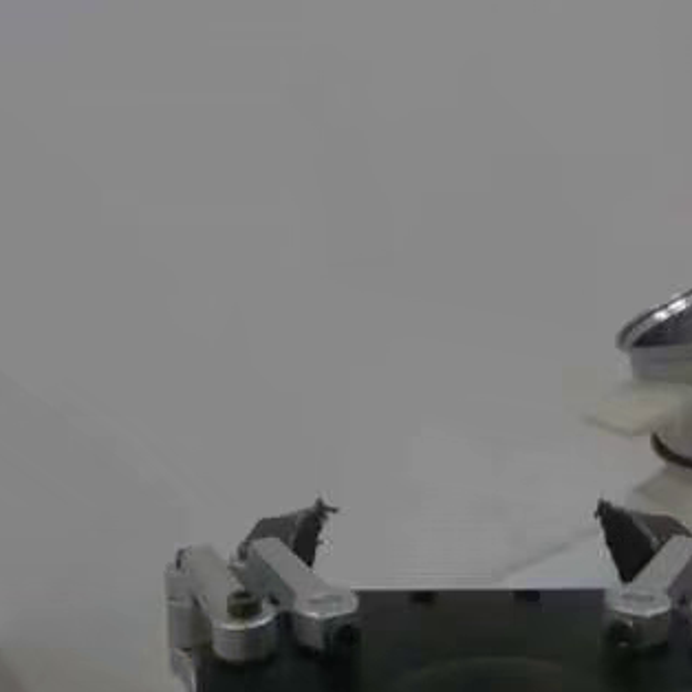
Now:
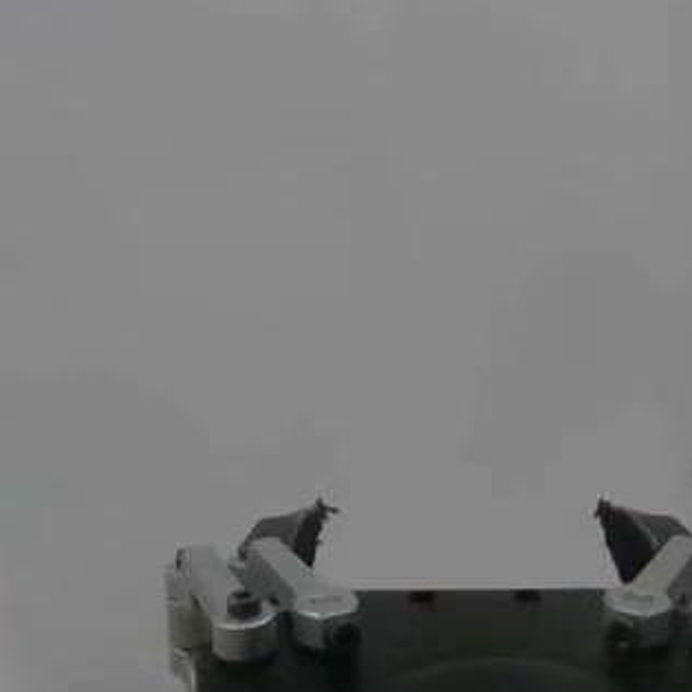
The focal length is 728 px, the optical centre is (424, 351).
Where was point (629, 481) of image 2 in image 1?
[560, 366]
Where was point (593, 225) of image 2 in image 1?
[522, 117]
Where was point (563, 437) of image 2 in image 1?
[497, 326]
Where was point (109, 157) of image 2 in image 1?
[21, 51]
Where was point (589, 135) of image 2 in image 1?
[516, 25]
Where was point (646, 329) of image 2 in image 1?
[575, 219]
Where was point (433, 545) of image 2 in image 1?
[376, 434]
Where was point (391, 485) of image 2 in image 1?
[333, 379]
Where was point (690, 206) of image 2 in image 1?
[615, 96]
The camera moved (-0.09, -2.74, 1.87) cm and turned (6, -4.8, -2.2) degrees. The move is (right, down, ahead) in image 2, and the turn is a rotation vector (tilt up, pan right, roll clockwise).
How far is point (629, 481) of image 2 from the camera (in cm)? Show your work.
Same point in image 1: (560, 366)
Lens distortion: small
Corrected for the turn = (560, 366) rotated by (-6, 4.8, 2.2) degrees = (624, 450)
Shift in y = 450 - 481 = -31 px
Pixels from centre = 450 - 351 = 99 px
Depth = (focal length · move down - pixels from centre · move ahead) / shift = (728 · (-2.74) - 99 · 1.87) / (-31) = (-1994.72 - 185.13) / (-31) = -2179.85 / (-31) = 70.3 cm
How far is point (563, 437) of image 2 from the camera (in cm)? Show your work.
Same point in image 1: (497, 326)
Lens distortion: small
Corrected for the turn = (497, 326) rotated by (-6, 4.8, 2.2) degrees = (559, 407)
Shift in y = 407 - 437 = -30 px
Pixels from centre = 407 - 351 = 56 px
Depth = (focal length · move down - pixels from centre · move ahead) / shift = (728 · (-2.74) - 56 · 1.87) / (-30) = (-1994.72 - 104.72) / (-30) = -2099.44 / (-30) = 70.0 cm
